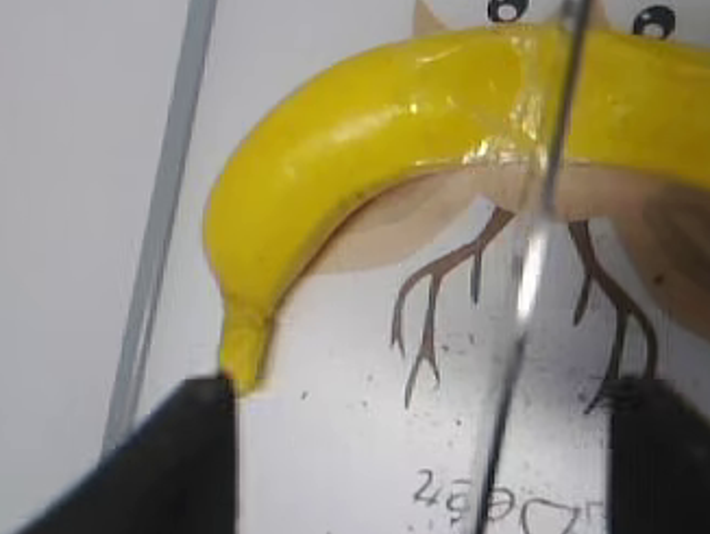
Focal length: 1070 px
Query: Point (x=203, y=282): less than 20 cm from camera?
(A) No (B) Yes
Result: A
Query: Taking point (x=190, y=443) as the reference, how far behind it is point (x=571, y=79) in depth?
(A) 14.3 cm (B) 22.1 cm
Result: A
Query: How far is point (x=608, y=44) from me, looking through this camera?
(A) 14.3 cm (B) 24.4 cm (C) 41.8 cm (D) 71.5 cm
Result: B
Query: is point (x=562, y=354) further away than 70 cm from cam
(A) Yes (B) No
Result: B
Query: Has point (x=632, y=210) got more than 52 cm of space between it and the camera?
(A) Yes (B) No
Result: B
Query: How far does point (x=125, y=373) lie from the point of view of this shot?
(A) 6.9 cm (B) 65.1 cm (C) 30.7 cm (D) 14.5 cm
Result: C
